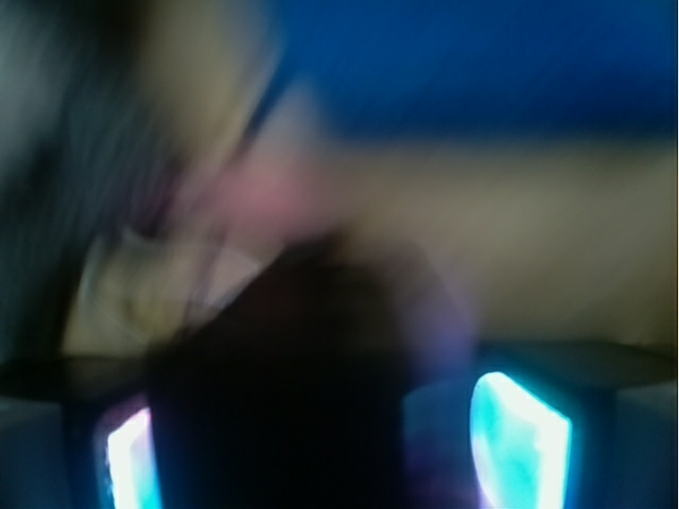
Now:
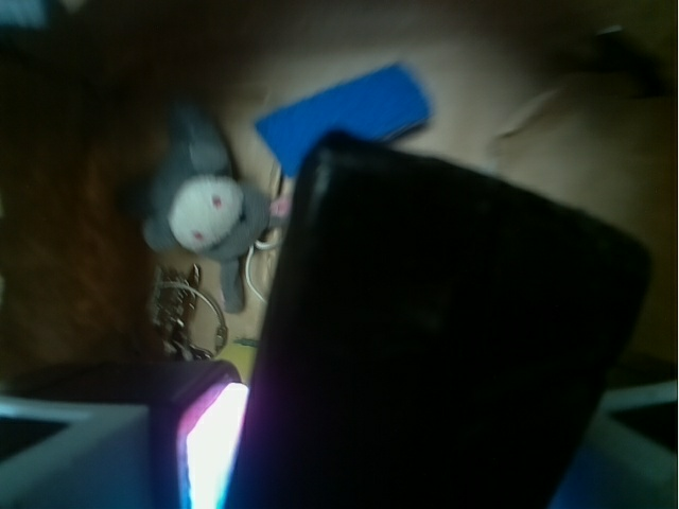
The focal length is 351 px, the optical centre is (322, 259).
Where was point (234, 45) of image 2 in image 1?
out of view
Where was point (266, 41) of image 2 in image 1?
out of view
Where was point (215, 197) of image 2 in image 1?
out of view
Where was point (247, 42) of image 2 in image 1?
out of view
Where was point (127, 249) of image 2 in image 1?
out of view
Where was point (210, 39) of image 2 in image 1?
out of view
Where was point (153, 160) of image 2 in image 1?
out of view
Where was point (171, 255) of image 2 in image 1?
out of view
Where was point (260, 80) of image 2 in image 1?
out of view
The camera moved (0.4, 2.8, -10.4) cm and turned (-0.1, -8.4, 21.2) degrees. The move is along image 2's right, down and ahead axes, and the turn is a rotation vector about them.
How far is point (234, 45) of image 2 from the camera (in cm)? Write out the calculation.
In image 1: out of view, so can't triangulate
Depth ≈ 15.7 cm
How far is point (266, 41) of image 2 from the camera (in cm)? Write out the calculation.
In image 1: out of view, so can't triangulate
Depth ≈ 15.7 cm
